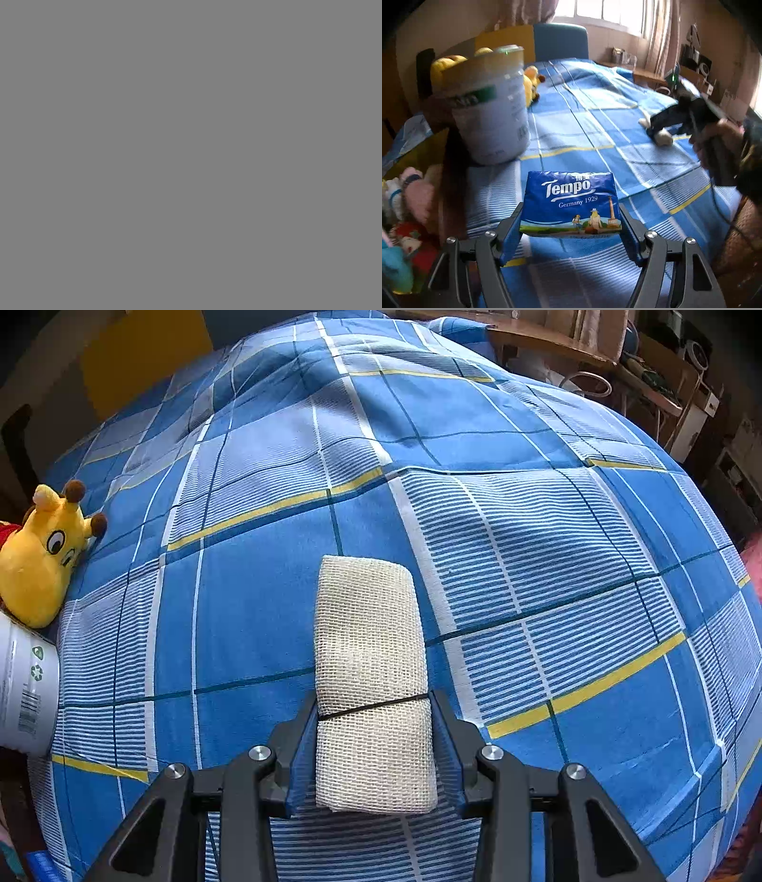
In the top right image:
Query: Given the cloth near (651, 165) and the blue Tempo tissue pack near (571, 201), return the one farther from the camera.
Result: Looking at the cloth near (651, 165) and the blue Tempo tissue pack near (571, 201), the one further back is the cloth.
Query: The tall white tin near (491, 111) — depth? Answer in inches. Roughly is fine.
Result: Seen from the camera, the tall white tin near (491, 111) lies at a depth of 6 inches.
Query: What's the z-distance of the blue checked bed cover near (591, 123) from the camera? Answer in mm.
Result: The blue checked bed cover near (591, 123) is at a depth of 307 millimeters.
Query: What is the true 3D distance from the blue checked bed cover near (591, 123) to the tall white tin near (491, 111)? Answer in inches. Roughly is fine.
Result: The blue checked bed cover near (591, 123) and the tall white tin near (491, 111) sit about 8 inches from each other.
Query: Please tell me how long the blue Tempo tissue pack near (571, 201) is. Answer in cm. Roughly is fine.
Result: Taking its longest dimension, the blue Tempo tissue pack near (571, 201) measures about 7 centimeters.
